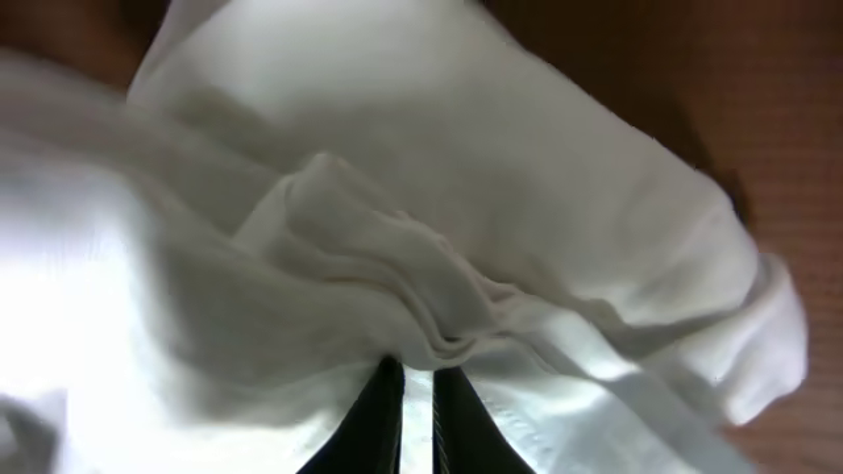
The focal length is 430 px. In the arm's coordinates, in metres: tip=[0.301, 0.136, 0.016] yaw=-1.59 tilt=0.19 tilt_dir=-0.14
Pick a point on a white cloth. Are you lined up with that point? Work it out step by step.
White cloth: pixel (235, 265)
Where the gripper would land: (416, 367)
Gap right in the picture ≈ -0.044 m
Gap up in the picture ≈ 0.024 m
Picture right, in the arm's axes = (cos(yaw), sin(yaw)) = (cos(-1.59), sin(-1.59)) = (-0.019, -1.000)
Picture up, in the arm's axes = (-sin(yaw), cos(yaw)) = (1.000, -0.019)
Move = gap right · picture right + gap up · picture up = -0.044 · (-0.019, -1.000) + 0.024 · (1.000, -0.019) = (0.025, 0.044) m
Target = tip + move = (0.301, 0.136) + (0.025, 0.044) = (0.326, 0.180) m
Length of the move = √(0.025² + 0.044²) = 0.051 m
Lined up (within 0.02 m)? 0.051 ≥ 0.02, so no
